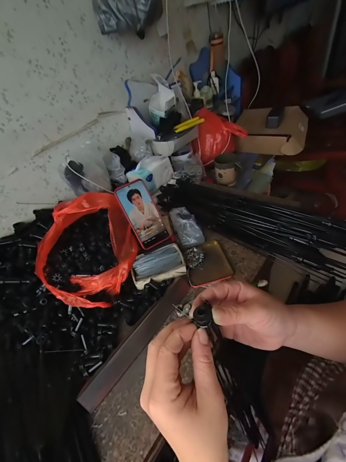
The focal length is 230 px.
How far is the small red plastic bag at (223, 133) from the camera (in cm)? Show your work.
Edge pixels: (197, 111), (246, 136)
True size parallel to the image plane ≈ 21.8 cm
Apparent size = √((246 - 197)² + (136 - 111)²) = 55 px
Distance from the camera = focal length · true size / apparent size = 230 · 21.8 / 55 = 91.2 cm
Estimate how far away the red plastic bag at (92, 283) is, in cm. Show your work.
Edge pixels: (88, 192), (88, 308)
True size parallel to the image plane ≈ 27.6 cm
Apparent size = 308 - 192 = 116 px
Distance from the camera = focal length · true size / apparent size = 230 · 27.6 / 116 = 54.7 cm
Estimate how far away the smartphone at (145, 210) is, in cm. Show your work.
Edge pixels: (127, 183), (158, 245)
True size parallel to the image plane ≈ 16.8 cm
Apparent size = √((158 - 127)² + (245 - 183)²) = 69 px
Distance from the camera = focal length · true size / apparent size = 230 · 16.8 / 69 = 56.0 cm
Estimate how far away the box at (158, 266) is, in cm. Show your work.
Edge pixels: (131, 275), (183, 257)
True size parallel to the image plane ≈ 13.3 cm
Apparent size = √((183 - 131)² + (275 - 257)²) = 55 px
Distance from the camera = focal length · true size / apparent size = 230 · 13.3 / 55 = 55.6 cm
